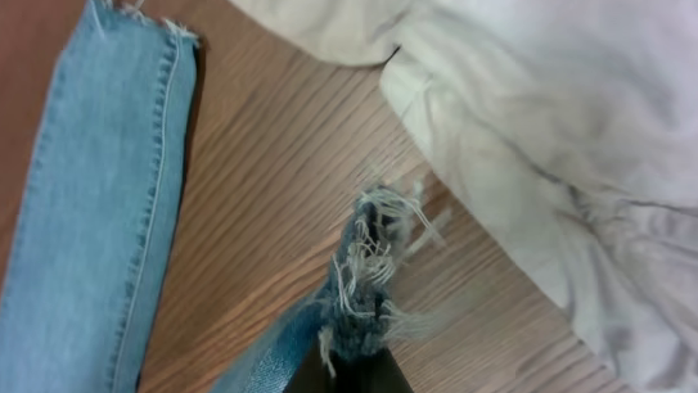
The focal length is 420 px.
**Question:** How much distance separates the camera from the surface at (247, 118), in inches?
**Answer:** Maybe 12.7 in.

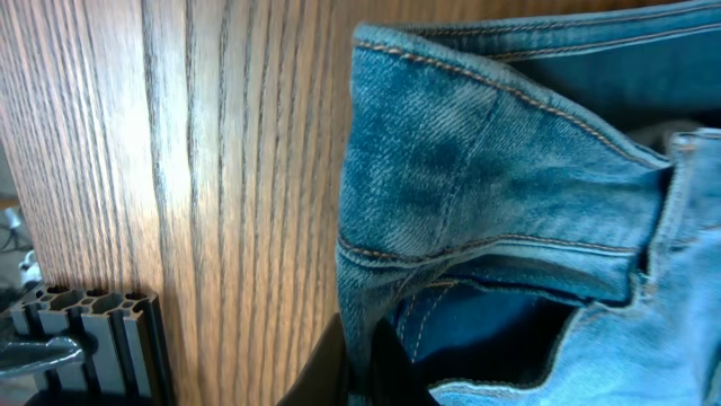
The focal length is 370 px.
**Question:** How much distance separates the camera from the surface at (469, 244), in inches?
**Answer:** Maybe 6.2 in.

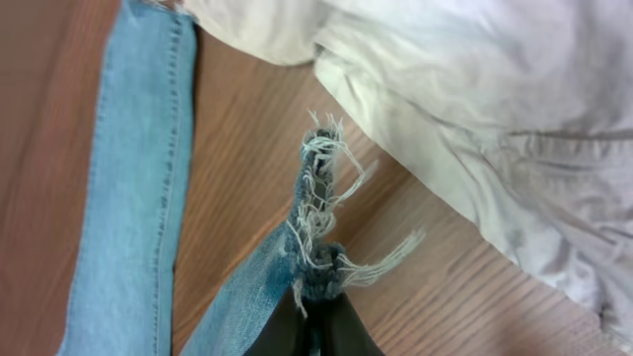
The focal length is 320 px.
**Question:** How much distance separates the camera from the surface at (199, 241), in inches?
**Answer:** Maybe 16.3 in.

